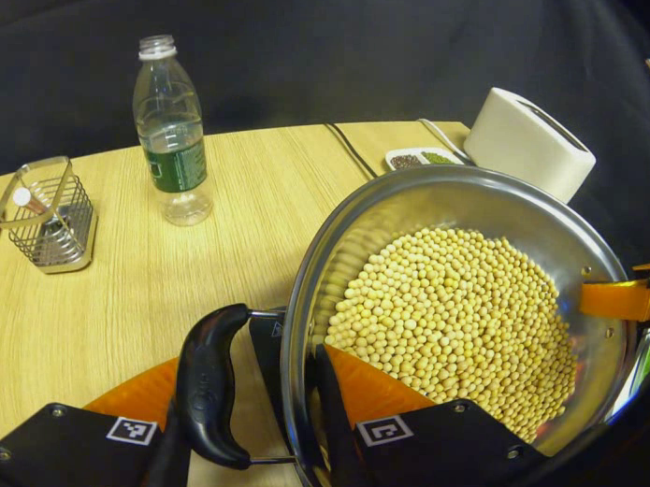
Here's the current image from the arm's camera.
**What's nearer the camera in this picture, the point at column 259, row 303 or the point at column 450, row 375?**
The point at column 450, row 375

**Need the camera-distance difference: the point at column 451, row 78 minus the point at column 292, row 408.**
436 millimetres

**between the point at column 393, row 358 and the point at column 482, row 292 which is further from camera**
The point at column 482, row 292

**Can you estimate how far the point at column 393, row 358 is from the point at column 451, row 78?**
652 millimetres

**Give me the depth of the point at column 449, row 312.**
215 millimetres

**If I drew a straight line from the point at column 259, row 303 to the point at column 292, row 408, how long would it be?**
167 millimetres

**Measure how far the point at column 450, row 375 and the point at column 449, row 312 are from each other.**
55 millimetres

